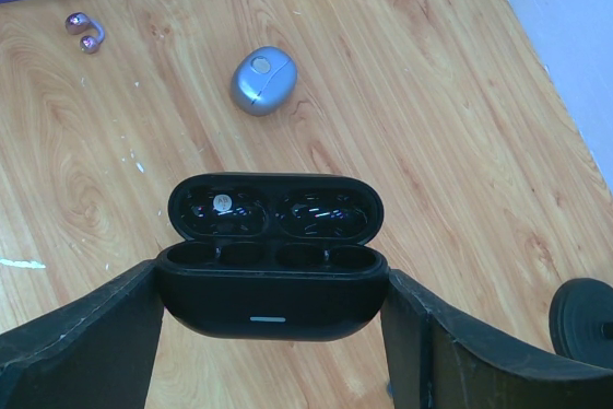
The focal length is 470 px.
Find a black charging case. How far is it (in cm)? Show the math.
Position in the image: (270, 276)
Edge pixels: (161, 252), (385, 259)
Size in pixels = √((385 − 161)² + (259 − 252)²) = 224 px
Physical size ≈ 6.3 cm
Distance from the camera = focal length × physical size / size in pixels = 470 × 6.3 / 224 = 13.2 cm
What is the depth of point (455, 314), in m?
0.100
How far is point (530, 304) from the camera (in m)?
0.465
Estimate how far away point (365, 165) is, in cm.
43.3
